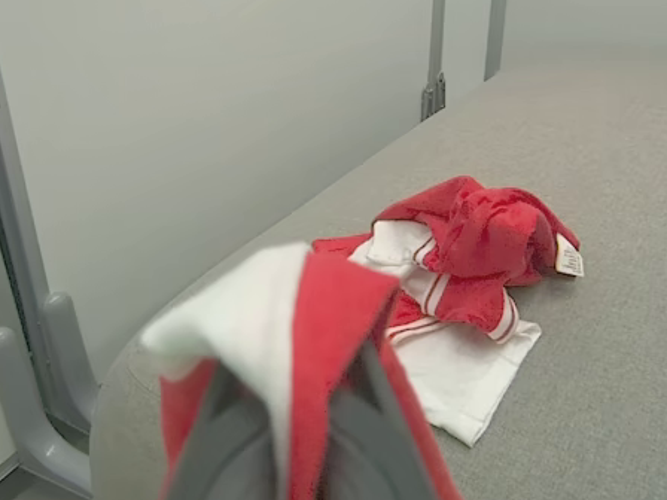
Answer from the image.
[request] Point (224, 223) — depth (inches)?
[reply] 42.8 inches.
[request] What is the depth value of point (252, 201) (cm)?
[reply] 113.7 centimeters.
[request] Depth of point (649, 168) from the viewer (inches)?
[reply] 30.2 inches.
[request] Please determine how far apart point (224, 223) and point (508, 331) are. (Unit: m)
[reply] 0.656 meters.
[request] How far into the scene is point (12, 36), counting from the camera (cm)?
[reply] 69.4 centimeters.
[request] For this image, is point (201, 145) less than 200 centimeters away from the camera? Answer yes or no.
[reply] Yes.
